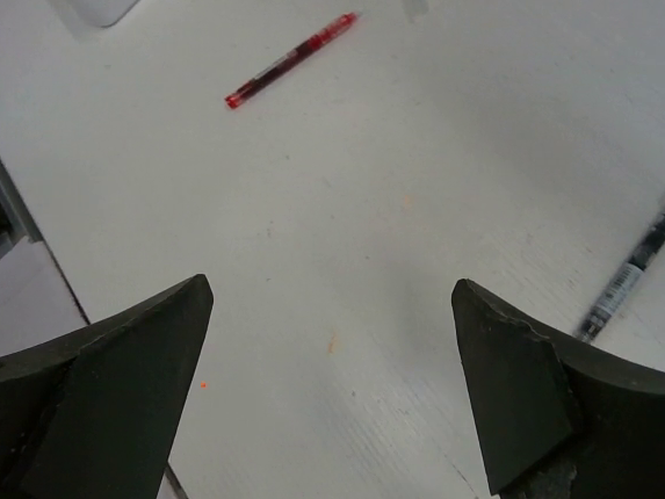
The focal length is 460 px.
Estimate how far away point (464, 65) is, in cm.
30.5
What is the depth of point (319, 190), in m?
0.318
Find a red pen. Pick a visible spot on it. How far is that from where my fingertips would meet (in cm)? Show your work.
Where the fingertips would meet: pixel (330, 289), depth ≈ 14.9 cm
Red pen: pixel (342, 22), depth ≈ 33.2 cm
Forward = object depth - fingertip depth = 33.2 - 14.9 = 18.3 cm
Right of the fingertips ≈ 0.1 cm
Down from the fingertips ≈ -17.6 cm
Total distance = √(forward² + right² + down²) = √(18.3² + 0.1² + (-17.6)²) = 25.4 cm
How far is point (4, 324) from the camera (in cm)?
37.7
